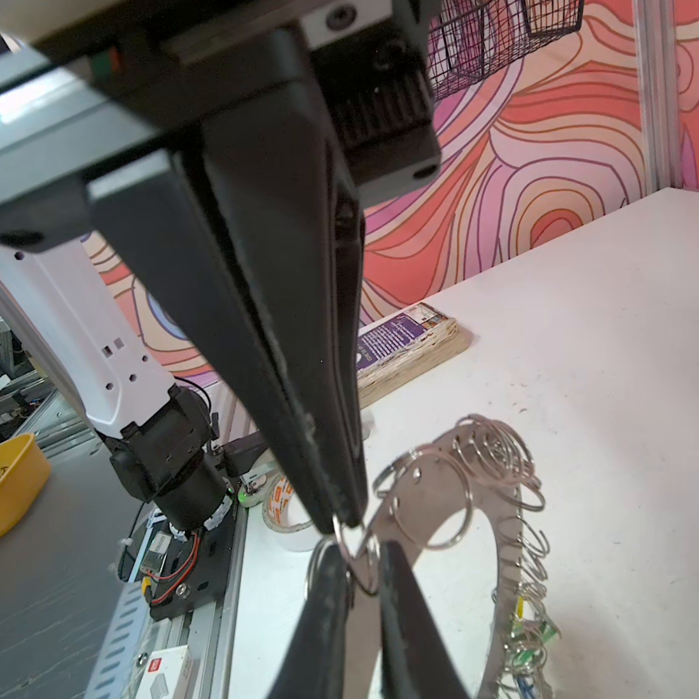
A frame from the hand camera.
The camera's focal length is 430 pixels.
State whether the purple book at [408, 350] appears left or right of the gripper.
Right
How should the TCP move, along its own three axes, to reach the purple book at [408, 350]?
Right: 5.4 cm, down: 17.7 cm and forward: 39.6 cm
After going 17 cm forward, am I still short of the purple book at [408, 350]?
Yep
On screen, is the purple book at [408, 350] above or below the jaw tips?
Above
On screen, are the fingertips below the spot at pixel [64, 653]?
Nope
